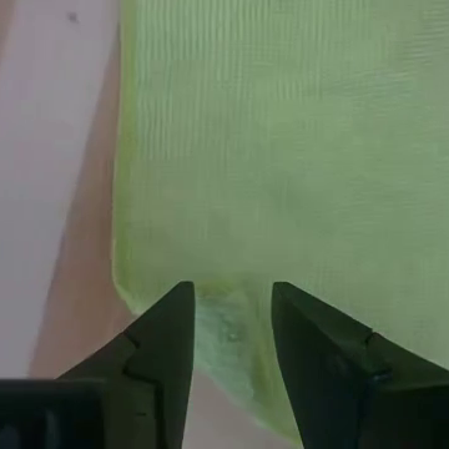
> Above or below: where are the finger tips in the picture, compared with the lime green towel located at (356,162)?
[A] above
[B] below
B
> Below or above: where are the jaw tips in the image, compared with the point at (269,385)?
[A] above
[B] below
A
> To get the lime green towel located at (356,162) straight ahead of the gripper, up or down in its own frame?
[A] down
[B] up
B
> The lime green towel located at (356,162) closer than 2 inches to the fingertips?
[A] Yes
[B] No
B
